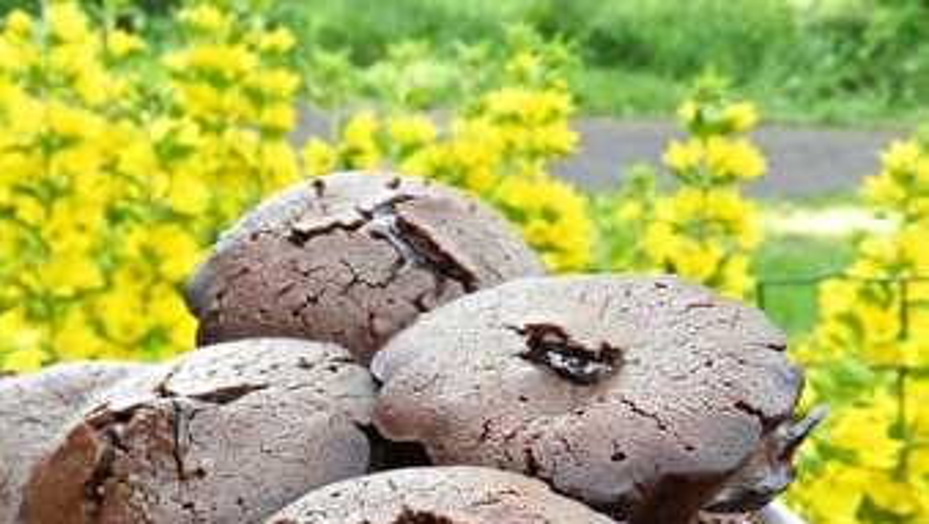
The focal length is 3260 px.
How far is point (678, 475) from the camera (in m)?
0.54
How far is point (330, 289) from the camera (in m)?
0.61
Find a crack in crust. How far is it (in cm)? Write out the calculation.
Position in the image: (568, 355)
Edge pixels: (516, 330), (615, 371)
Size in the image = √((615 − 516)² + (371 − 330)²) = 107 px
Physical size ≈ 1.8 cm
Distance = focal length × physical size / size in the image = 3260 × 1.8 / 107 = 54.8 cm
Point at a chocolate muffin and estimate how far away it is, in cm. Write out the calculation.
Position in the image: (604, 390)
Edge pixels: (374, 368), (818, 418)
Size in the image = √((818 − 374)² + (418 − 368)²) = 447 px
Physical size ≈ 7.6 cm
Distance = focal length × physical size / size in the image = 3260 × 7.6 / 447 = 55.4 cm
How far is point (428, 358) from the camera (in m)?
0.56
